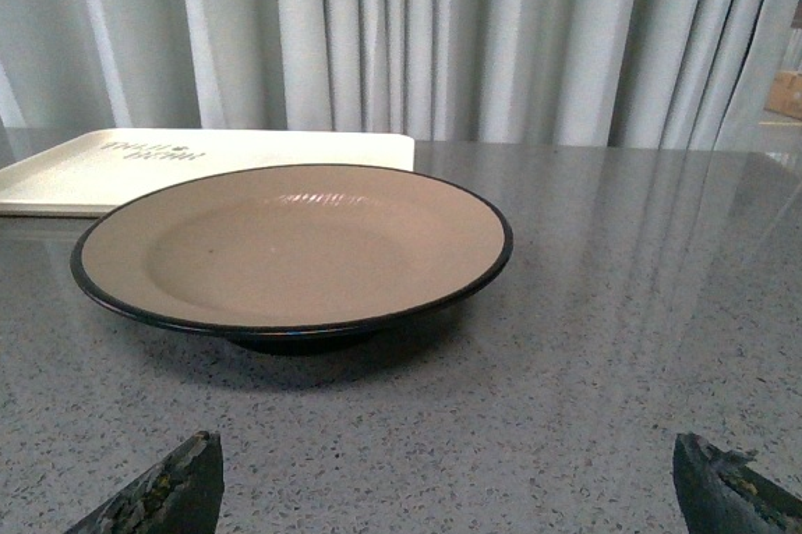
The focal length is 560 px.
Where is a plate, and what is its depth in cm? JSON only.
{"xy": [294, 248], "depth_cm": 34.9}
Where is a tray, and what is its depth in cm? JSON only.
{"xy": [154, 165], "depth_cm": 57.5}
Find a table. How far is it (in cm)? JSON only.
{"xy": [573, 444], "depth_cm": 22.6}
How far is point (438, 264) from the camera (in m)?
0.305
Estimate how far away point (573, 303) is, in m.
0.332
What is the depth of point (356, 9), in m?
0.630
